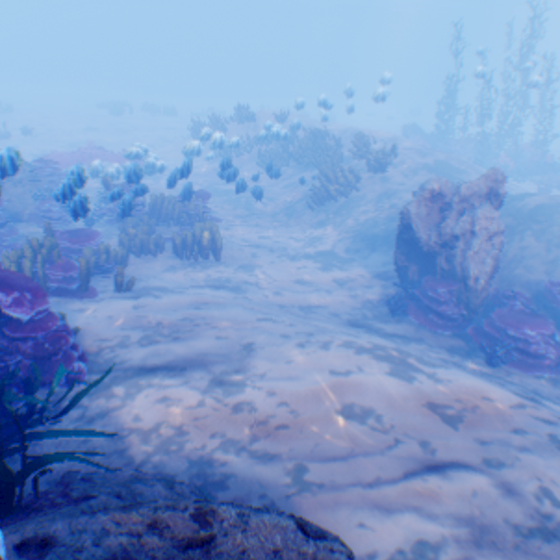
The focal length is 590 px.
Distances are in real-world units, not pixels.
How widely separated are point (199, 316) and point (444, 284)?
16.0ft

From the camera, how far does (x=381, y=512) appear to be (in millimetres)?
4657

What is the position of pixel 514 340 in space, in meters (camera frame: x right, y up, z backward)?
(3.89, -0.95, -10.38)

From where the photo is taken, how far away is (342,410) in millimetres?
5836

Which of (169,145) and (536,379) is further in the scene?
(169,145)

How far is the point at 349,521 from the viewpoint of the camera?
455cm

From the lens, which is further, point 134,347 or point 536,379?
point 536,379

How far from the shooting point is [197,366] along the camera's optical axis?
6.73m

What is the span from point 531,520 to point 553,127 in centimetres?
5633

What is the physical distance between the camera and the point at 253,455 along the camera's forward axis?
5.22 m

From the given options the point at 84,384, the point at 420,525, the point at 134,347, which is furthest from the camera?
the point at 134,347

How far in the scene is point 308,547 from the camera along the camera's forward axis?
9.85ft

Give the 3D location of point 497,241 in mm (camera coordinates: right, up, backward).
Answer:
(3955, 753, -11127)

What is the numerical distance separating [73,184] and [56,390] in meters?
4.60

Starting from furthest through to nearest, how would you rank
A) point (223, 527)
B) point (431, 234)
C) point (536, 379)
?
point (431, 234) → point (536, 379) → point (223, 527)

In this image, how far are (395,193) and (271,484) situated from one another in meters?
13.5

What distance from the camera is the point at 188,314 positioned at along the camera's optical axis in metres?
8.92

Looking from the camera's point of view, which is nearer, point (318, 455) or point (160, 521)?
point (160, 521)

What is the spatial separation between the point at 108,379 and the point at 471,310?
724 centimetres

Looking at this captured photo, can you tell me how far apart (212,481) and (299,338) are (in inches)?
111

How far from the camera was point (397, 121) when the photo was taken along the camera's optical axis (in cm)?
4959

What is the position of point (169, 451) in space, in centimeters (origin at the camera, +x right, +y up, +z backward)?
(-97, -145, -527)

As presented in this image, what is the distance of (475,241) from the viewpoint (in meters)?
11.0
